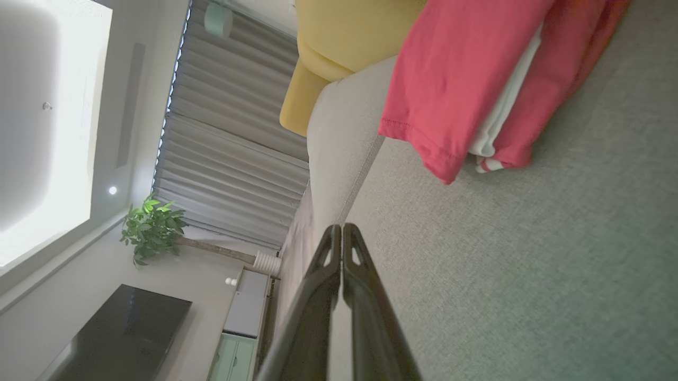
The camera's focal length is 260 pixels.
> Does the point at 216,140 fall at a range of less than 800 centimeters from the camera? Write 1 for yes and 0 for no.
1
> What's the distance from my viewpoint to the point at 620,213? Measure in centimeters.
I'd say 10.6 centimeters.
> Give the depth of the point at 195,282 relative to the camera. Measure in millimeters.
About 3072 millimeters from the camera.
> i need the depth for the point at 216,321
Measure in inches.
Close to 107.8 inches.
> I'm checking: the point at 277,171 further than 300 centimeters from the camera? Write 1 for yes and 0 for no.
1
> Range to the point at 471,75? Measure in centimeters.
16.3 centimeters from the camera.
